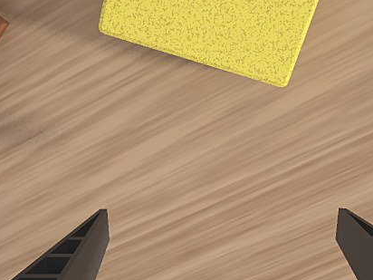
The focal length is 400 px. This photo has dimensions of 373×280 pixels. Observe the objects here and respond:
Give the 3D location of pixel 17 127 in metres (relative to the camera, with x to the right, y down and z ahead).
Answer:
(-0.101, -0.007, 0.246)

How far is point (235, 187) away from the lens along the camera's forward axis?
249 mm

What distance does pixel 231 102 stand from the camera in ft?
0.764

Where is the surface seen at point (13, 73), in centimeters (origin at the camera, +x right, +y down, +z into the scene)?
(-9.9, -3.8, 23.6)

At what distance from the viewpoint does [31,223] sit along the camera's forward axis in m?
0.267

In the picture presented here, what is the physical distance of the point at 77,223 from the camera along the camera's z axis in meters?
0.265

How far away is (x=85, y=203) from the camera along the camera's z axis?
0.260 metres

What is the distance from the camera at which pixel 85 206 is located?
0.260 m

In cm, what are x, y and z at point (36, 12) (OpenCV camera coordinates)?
(-8.1, -6.9, 22.4)

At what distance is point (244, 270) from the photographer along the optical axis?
268 mm

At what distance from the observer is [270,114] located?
0.234 metres

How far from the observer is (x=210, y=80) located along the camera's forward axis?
23.0 centimetres
